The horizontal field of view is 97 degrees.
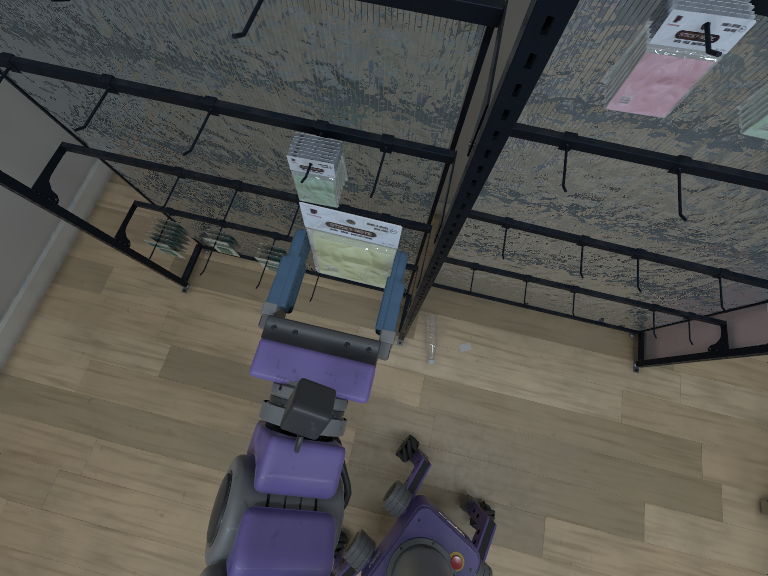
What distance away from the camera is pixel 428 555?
0.914 meters

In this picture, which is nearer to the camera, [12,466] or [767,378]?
[12,466]

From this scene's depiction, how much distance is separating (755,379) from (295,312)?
6.895 feet

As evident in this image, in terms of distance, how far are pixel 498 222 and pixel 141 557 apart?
1.738 meters

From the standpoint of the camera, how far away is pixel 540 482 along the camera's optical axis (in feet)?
4.562

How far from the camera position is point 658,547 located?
1332 millimetres

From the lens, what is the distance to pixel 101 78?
0.624m

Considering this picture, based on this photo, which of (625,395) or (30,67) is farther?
(625,395)

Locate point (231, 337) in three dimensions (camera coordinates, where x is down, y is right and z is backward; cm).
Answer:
(22.3, -68.6, -153.5)

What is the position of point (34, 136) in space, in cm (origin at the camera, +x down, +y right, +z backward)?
(-62.2, -143.4, -140.0)

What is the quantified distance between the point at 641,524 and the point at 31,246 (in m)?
2.794

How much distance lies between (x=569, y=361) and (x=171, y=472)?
1.746m

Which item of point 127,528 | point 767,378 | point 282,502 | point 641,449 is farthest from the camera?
point 767,378

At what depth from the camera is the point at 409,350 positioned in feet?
5.041

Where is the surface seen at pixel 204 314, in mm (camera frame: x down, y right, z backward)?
(121, -822, -1563)

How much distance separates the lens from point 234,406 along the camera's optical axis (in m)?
1.449

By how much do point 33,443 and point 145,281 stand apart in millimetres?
761

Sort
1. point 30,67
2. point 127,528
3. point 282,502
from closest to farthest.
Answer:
point 282,502 < point 30,67 < point 127,528

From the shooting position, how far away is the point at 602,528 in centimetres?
134.7

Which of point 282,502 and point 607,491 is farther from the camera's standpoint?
point 607,491

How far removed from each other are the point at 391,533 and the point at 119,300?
4.980 feet

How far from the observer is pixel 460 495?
4.492ft

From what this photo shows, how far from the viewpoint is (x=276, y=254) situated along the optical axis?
1158 millimetres
